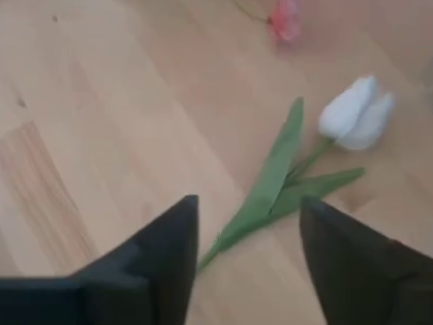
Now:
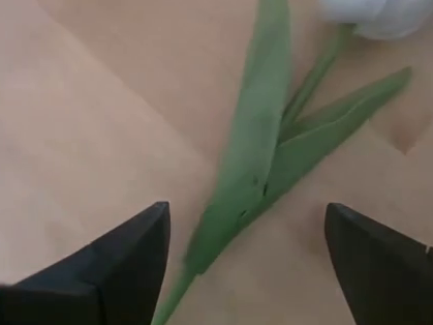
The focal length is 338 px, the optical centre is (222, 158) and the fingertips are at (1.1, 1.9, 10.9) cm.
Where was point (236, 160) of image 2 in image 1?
[259, 192]
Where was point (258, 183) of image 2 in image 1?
[267, 207]
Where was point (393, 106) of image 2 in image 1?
[351, 186]
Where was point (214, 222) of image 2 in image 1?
[237, 222]
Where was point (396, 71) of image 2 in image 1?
[355, 168]
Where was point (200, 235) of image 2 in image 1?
[228, 228]
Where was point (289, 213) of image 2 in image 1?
[281, 232]
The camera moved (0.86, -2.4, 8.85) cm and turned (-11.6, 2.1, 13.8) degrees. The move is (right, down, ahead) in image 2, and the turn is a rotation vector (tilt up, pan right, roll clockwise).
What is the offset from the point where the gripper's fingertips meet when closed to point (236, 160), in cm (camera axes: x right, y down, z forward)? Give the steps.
Match in image 1: (259, 192)
Lens distortion: small
With the camera's turn undone = (259, 192) rotated by (11.6, -2.1, -13.8) degrees = (245, 116)
Disparity in y = 116 - 160 = -44 px
Pixels from centre = 116 - 158 = -42 px
Depth = (focal length · move down - pixels from centre · move ahead) / disparity = (338 · (-2.4) - (-42) · 8.85) / (-44) = (-811.2 - (-371.7)) / (-44) = -439.5 / (-44) = 10.0 cm
Right of the camera = (x - centre x) · depth / focal length = (236 - 222) · 10.0 / 338 = 0.4 cm
Down from the camera = (y - centre y) · depth / focal length = (160 - 158) · 10.0 / 338 = 0.1 cm
From the fingertips = (right, down, depth) - fingertips = (0.4, 0.1, 10.0) - (1.1, 1.9, 10.9) = (-0.7, -1.8, -0.9) cm
Is that point where the fingertips would close? no
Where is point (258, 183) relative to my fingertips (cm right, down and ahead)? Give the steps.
Match in image 1: (267, 207)
Lens distortion: small
With the camera's turn undone = (267, 207) rotated by (11.6, -2.1, -13.8) degrees = (256, 128)
Disparity in y = 128 - 183 = -55 px
Pixels from centre = 128 - 158 = -30 px
Depth = (focal length · move down - pixels from centre · move ahead) / disparity = (338 · (-2.4) - (-30) · 8.85) / (-55) = (-811.2 - (-265.5)) / (-55) = -545.7 / (-55) = 9.9 cm
Right of the camera = (x - centre x) · depth / focal length = (258 - 222) · 9.9 / 338 = 1.1 cm
Down from the camera = (y - centre y) · depth / focal length = (183 - 158) · 9.9 / 338 = 0.7 cm
From the fingertips = (right, down, depth) - fingertips = (1.1, 0.7, 9.9) - (1.1, 1.9, 10.9) = (0.0, -1.2, -1.0) cm
Is that point where the fingertips would close? maybe
